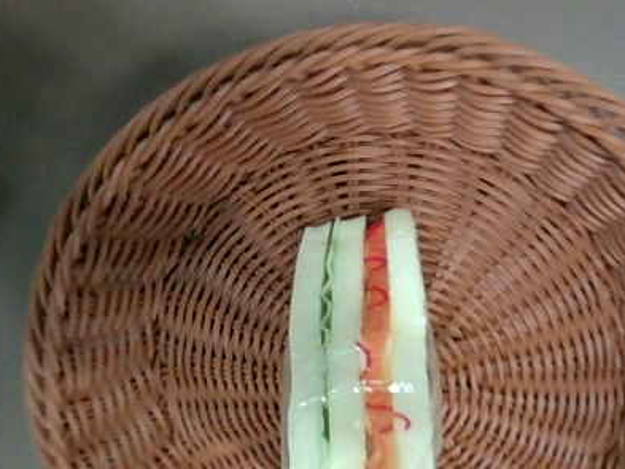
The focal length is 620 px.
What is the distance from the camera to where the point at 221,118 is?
0.786 feet

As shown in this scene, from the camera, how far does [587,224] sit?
250mm

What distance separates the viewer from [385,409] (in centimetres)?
19.9

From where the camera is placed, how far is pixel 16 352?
0.324m

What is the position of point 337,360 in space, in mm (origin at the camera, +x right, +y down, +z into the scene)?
(9, 44, 213)

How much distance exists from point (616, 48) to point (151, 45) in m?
0.201

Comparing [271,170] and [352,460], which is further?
[271,170]

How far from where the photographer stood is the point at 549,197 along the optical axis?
0.253m

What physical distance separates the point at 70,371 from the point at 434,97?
0.186 m

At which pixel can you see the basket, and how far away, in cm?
(590,294), 25.3 cm

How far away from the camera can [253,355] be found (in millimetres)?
284

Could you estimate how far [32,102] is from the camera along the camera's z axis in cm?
30.3

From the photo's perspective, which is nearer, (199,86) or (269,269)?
(199,86)

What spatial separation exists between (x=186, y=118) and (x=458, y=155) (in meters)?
0.109

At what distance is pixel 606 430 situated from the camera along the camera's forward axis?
0.859 feet

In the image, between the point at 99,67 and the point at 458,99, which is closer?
the point at 458,99

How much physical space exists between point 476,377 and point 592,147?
112 millimetres

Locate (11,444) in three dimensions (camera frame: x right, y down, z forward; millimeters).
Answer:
(-155, 110, 333)
